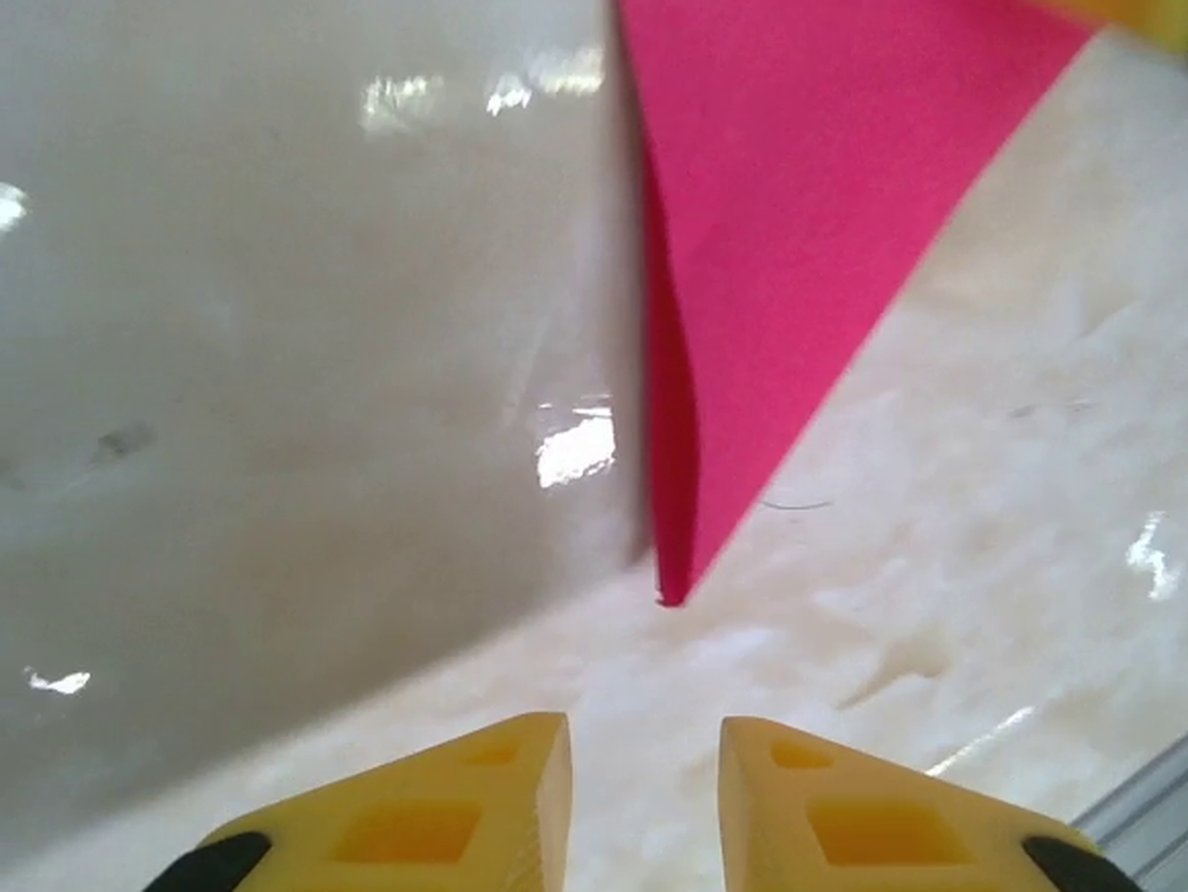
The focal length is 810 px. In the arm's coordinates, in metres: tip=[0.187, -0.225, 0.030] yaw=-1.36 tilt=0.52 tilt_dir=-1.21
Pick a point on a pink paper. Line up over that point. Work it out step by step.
Pink paper: pixel (829, 103)
Where the gripper would land: (561, 644)
Offset right in the picture ≈ 0.039 m
Offset up in the picture ≈ 0.070 m
Picture right, in the arm's axes = (cos(yaw), sin(yaw)) = (cos(-1.36), sin(-1.36)) = (0.209, -0.978)
Picture up, in the arm's axes = (-sin(yaw), cos(yaw)) = (0.978, 0.209)
Move = offset right × picture right + offset up × picture up = 0.039 × (0.209, -0.978) + 0.070 × (0.978, 0.209) = (0.077, -0.024) m
New position = tip + move = (0.187, -0.225) + (0.077, -0.024) = (0.264, -0.249) m
Length of the move = √(0.077² + (-0.024)²) = 0.081 m
Lined up before the move (within 0.02 m)? 0.081 ≥ 0.02, so no
